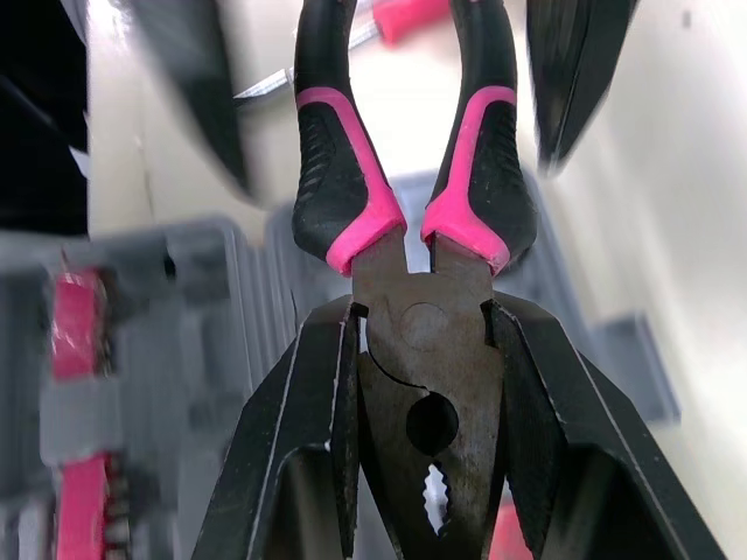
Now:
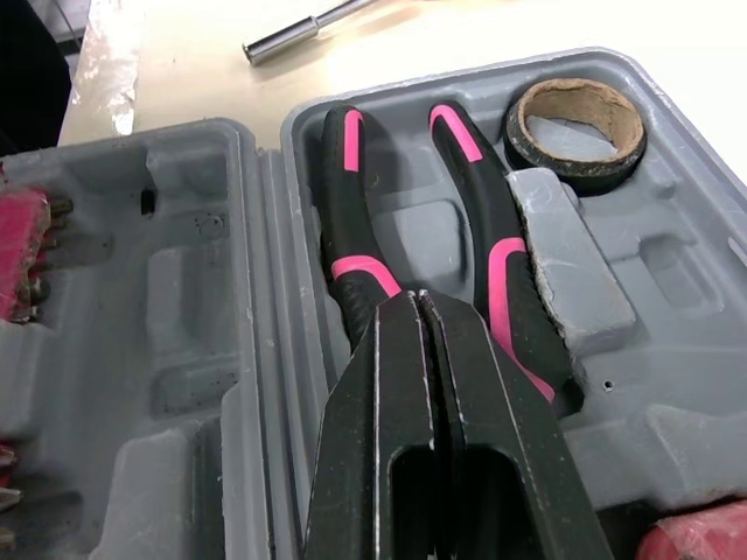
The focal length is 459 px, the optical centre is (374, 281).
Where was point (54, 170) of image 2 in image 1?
[102, 258]
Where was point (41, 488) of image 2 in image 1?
[135, 474]
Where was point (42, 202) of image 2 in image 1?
[98, 283]
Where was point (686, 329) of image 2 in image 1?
hidden
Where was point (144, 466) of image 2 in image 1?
[194, 466]
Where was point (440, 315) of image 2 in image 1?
on the gripper
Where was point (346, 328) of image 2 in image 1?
hidden
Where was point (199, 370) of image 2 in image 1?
[219, 404]
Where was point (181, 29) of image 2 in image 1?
hidden
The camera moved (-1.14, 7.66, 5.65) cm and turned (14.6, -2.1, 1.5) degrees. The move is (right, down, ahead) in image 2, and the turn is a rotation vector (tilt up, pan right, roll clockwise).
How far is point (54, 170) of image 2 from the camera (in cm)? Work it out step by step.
In image 1: (102, 258)
Lens distortion: small
Corrected for the turn = (102, 258) rotated by (-14.6, 2.1, -1.5) degrees = (120, 383)
Parallax in y = 383 - 170 = 213 px
Pixels from centre = 383 - 281 = 102 px
Depth = (focal length * move down - pixels from centre * move ahead) / parallax = (459 * 7.66 - 102 * 5.65) / 213 = (3515.94 - 576.3) / 213 = 2939.64 / 213 = 13.8 cm
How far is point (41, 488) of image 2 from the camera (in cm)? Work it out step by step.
In image 1: (135, 474)
Lens distortion: small
Corrected for the turn = (135, 474) rotated by (-14.6, 2.1, -1.5) degrees = (127, 633)
Parallax in y = 633 - 488 = 145 px
Pixels from centre = 633 - 281 = 352 px
Depth = (focal length * move down - pixels from centre * move ahead) / parallax = (459 * 7.66 - 352 * 5.65) / 145 = (3515.94 - 1988.8) / 145 = 1527.14 / 145 = 10.5 cm
